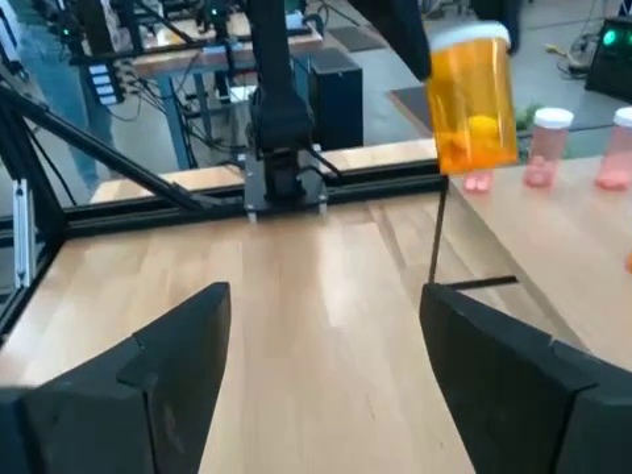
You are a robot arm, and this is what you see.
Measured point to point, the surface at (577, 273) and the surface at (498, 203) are 9.5 cm apart.
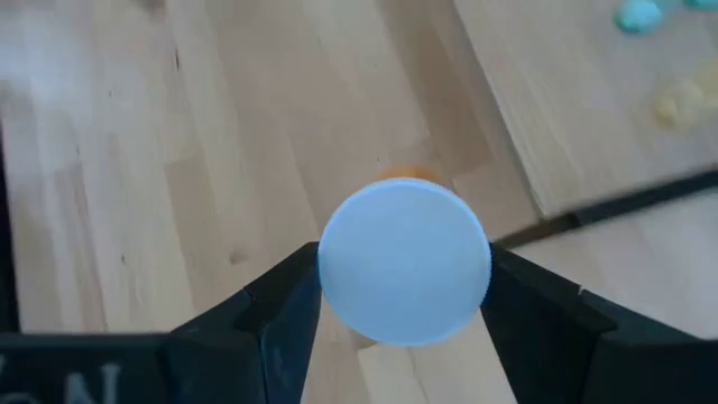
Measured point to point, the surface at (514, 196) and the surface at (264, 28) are 32.9 cm apart.
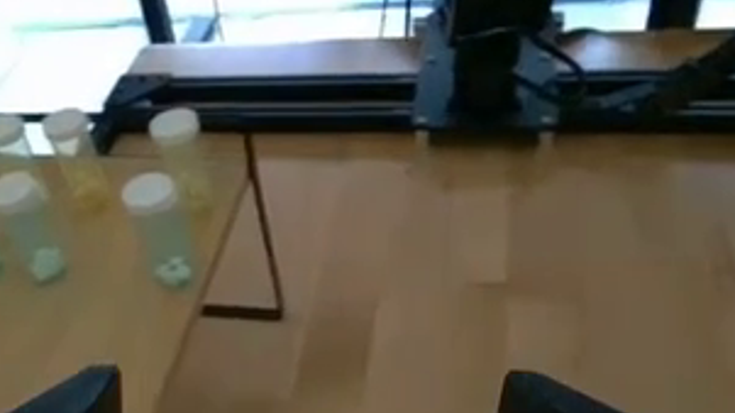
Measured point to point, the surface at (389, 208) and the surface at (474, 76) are 14.2 cm apart.
